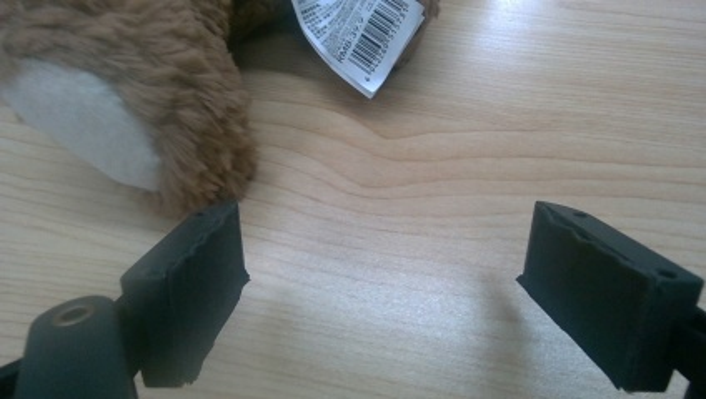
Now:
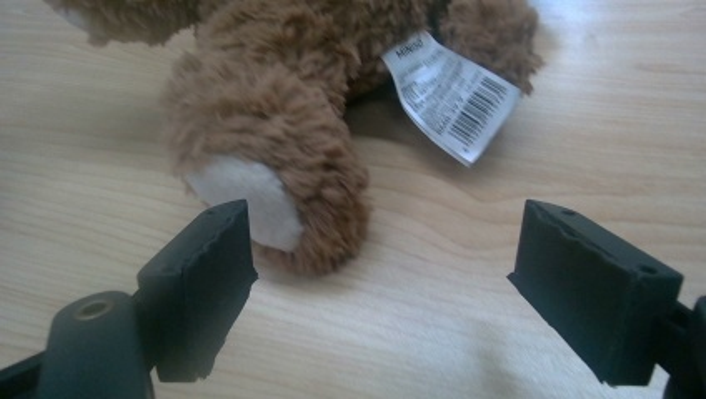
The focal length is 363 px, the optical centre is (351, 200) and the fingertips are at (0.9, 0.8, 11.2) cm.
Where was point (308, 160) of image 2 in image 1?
[153, 71]
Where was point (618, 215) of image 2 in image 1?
[524, 151]
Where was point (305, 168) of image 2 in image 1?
[150, 81]
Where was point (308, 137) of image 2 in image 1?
[154, 43]
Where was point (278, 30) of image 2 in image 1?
out of view
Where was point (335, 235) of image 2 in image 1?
[200, 167]
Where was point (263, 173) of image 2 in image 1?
[93, 85]
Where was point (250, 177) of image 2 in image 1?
[76, 89]
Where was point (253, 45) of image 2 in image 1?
out of view
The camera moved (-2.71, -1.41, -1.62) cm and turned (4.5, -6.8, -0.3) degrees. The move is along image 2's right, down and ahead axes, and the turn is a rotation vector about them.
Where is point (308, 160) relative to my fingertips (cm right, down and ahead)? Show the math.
In image 1: (153, 71)
Lens distortion: small
Without the rotation = (153, 71) rotated by (-4.5, 6.8, 0.3) degrees = (210, 107)
Shift in x = 210 - 308 = -98 px
Pixels from centre = 210 - 351 = -141 px
Depth = (focal length * move right - pixels from centre * move ahead) / shift = (363 * (-2.71) - (-141) * (-1.62)) / (-98) = (-983.73 - 228.42) / (-98) = -1212.15 / (-98) = 12.4 cm
Right of the camera = (x - centre x) * depth / focal length = (308 - 351) * 12.4 / 363 = -1.5 cm
Down from the camera = (y - centre y) * depth / focal length = (160 - 200) * 12.4 / 363 = -1.4 cm
From the fingertips = (right, down, depth) - fingertips = (-1.5, -1.4, 12.4) - (0.9, 0.8, 11.2) = (-2.4, -2.2, 1.2) cm
Between the fingers? no
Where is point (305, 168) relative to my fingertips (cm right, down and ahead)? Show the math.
In image 1: (150, 81)
Lens distortion: small
Without the rotation = (150, 81) rotated by (-4.5, 6.8, 0.3) degrees = (207, 117)
Shift in x = 207 - 305 = -98 px
Pixels from centre = 207 - 351 = -144 px
Depth = (focal length * move right - pixels from centre * move ahead) / shift = (363 * (-2.71) - (-144) * (-1.62)) / (-98) = (-983.73 - 233.28) / (-98) = -1217.01 / (-98) = 12.4 cm
Right of the camera = (x - centre x) * depth / focal length = (305 - 351) * 12.4 / 363 = -1.6 cm
Down from the camera = (y - centre y) * depth / focal length = (168 - 200) * 12.4 / 363 = -1.1 cm
From the fingertips = (right, down, depth) - fingertips = (-1.6, -1.1, 12.4) - (0.9, 0.8, 11.2) = (-2.5, -1.9, 1.2) cm
Between the fingers? no
